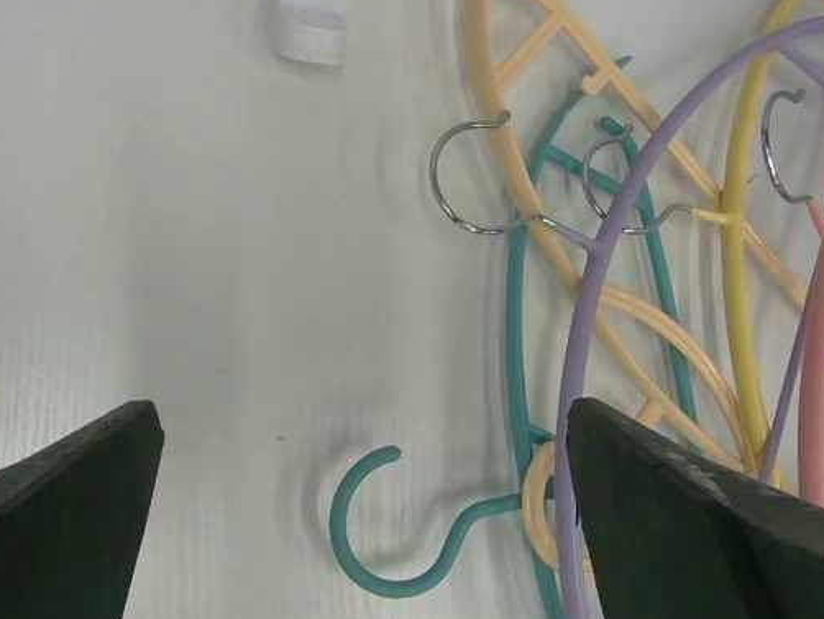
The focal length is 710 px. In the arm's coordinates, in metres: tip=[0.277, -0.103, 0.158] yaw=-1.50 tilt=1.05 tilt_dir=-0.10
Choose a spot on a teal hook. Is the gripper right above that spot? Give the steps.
Teal hook: pixel (396, 588)
Spot straight below the gripper: (264, 424)
Error right in the image ~ 0.050 m
Error up in the image ~ -0.065 m
Image right, in the arm's axes = (cos(yaw), sin(yaw)) = (cos(-1.50), sin(-1.50)) = (0.071, -0.997)
Image up, in the arm's axes = (-sin(yaw), cos(yaw)) = (0.997, 0.071)
Move = error right * image right + error up * image up = 0.050 * (0.071, -0.997) + (-0.065) * (0.997, 0.071) = (-0.061, -0.054) m
Target = tip + move = (0.277, -0.103) + (-0.061, -0.054) = (0.216, -0.157) m
Distance to move = sqrt((-0.061)**2 + (-0.054)**2) = 0.081 m
Lined up (within 0.02 m)? 0.081 >= 0.02, so no
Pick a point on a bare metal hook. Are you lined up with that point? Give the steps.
Bare metal hook: pixel (782, 94)
Spot straight below the gripper: (264, 424)
Error right in the image ~ 0.274 m
Error up in the image ~ 0.174 m
Image right, in the arm's axes = (cos(yaw), sin(yaw)) = (cos(-1.50), sin(-1.50)) = (0.071, -0.997)
Image up, in the arm's axes = (-sin(yaw), cos(yaw)) = (0.997, 0.071)
Move = error right * image right + error up * image up = 0.274 * (0.071, -0.997) + 0.174 * (0.997, 0.071) = (0.193, -0.261) m
Target = tip + move = (0.277, -0.103) + (0.193, -0.261) = (0.470, -0.364) m
Distance to move = sqrt(0.193**2 + (-0.261)**2) = 0.325 m
Lined up (within 0.02 m)? 0.325 >= 0.02, so no
